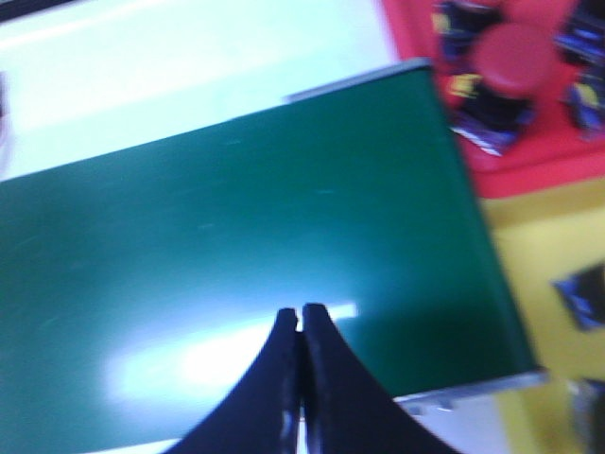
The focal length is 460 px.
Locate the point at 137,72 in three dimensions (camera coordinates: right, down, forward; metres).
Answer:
(-0.122, -0.108, 0.353)

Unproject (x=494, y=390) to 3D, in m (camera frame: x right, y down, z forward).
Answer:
(0.083, 0.074, 0.198)

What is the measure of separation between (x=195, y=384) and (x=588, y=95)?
255 mm

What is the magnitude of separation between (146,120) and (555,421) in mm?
320

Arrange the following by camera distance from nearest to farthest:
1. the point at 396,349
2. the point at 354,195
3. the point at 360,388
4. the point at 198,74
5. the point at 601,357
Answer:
1. the point at 360,388
2. the point at 396,349
3. the point at 354,195
4. the point at 601,357
5. the point at 198,74

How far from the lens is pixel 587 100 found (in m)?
0.26

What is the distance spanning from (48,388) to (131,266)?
0.07 m

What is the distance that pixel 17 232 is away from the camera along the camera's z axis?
252 millimetres

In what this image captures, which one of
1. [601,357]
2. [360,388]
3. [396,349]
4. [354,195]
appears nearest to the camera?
[360,388]

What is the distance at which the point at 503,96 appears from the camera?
236mm

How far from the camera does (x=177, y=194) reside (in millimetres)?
243

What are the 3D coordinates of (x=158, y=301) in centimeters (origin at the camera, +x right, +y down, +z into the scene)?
(-7.0, 4.2, 23.1)

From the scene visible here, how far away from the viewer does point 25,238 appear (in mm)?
250

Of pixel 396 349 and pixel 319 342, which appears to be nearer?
pixel 319 342

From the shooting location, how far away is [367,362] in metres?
0.21

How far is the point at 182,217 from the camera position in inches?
9.44

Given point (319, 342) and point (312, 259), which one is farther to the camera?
point (312, 259)

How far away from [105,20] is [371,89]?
0.24 meters

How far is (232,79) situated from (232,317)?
0.19 m

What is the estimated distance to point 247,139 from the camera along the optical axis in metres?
0.24

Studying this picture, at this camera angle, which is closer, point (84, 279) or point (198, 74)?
point (84, 279)

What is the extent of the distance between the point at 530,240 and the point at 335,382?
9.36 inches

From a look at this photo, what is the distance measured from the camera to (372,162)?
23.2 cm
